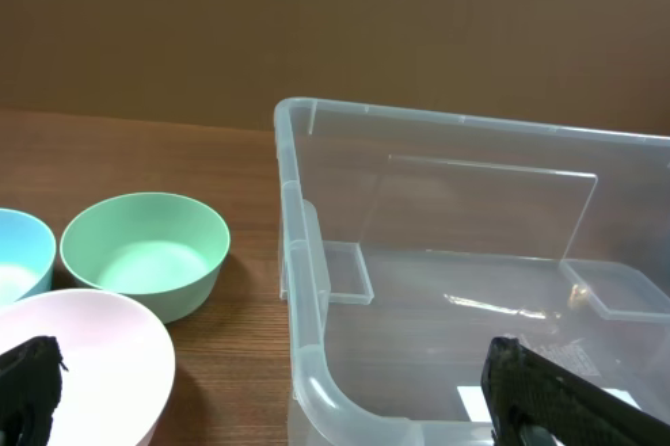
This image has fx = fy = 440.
Would nudging the camera leftward bring the container seen at <480, 228> closer to the middle of the view?
No
If only the right half of the picture were kept, would the part of the container seen at <480, 228> be cropped out?
No
